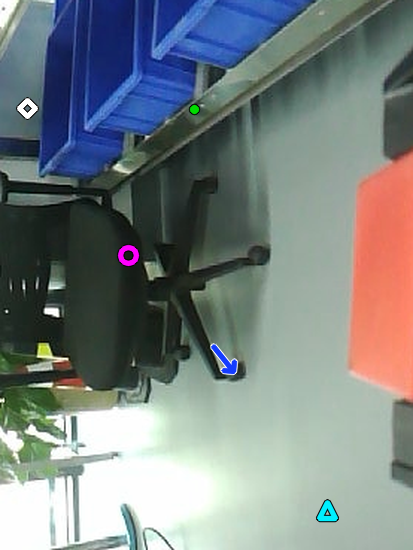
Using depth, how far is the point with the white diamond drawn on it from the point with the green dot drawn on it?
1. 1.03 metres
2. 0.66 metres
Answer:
1.
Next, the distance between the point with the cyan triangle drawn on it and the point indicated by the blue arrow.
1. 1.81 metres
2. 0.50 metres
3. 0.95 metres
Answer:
2.
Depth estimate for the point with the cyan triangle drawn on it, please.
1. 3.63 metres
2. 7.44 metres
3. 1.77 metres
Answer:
3.
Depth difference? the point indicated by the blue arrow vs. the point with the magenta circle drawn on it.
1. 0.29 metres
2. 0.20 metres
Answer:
1.
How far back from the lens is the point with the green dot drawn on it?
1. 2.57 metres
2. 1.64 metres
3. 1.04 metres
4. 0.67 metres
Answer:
2.
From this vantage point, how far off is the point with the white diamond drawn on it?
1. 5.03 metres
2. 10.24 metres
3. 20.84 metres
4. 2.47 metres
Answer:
4.
